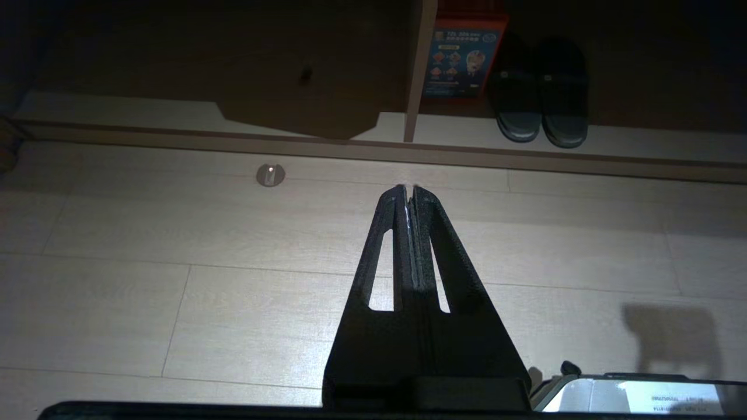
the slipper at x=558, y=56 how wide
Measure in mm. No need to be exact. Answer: 103 mm
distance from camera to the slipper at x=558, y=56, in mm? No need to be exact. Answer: 801 mm
